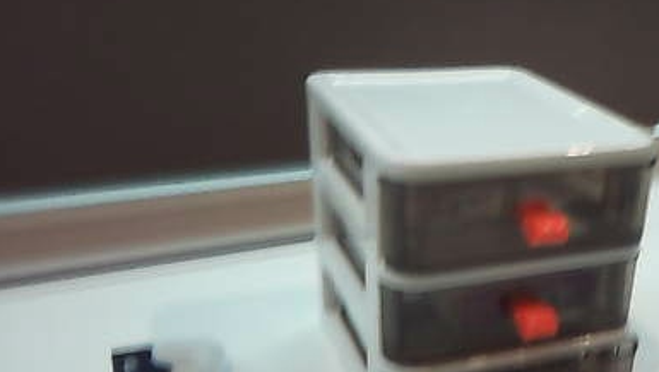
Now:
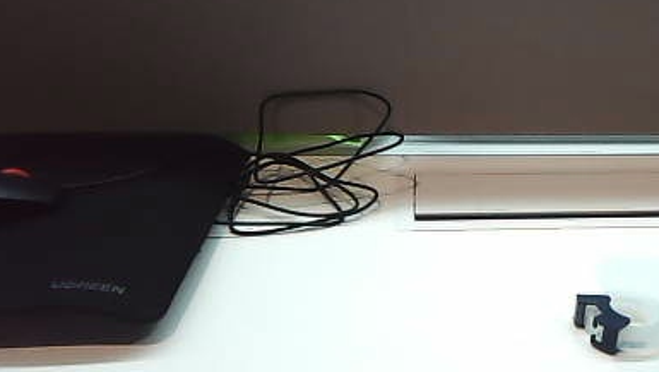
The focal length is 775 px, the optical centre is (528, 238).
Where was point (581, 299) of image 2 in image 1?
[116, 358]
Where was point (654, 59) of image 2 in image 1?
[209, 87]
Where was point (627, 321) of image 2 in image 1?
[166, 371]
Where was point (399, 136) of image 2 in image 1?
out of view
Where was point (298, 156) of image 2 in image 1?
out of view
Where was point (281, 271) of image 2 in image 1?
out of view
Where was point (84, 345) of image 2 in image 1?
out of view
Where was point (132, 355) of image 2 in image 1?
out of view
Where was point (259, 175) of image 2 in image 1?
out of view
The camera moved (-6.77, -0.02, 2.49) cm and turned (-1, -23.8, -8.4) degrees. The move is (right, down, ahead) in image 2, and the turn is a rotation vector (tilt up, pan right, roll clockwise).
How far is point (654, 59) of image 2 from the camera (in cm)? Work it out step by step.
In image 1: (209, 87)
Lens distortion: small
Without the rotation = (209, 87) rotated by (1, 23.8, 8.4) degrees = (570, 65)
Parallax in x = 570 − 654 = -84 px
Pixels from centre = 570 − 528 = 42 px
Depth = (focal length × move right − pixels from centre × move ahead) / parallax = (775 × (-6.77) − 42 × 2.49) / (-84) = (-5246.75 − 104.58) / (-84) = -5351.33 / (-84) = 63.7 cm
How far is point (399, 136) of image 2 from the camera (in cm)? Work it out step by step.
In image 1: out of view, so can't triangulate
Depth ≈ 65.6 cm
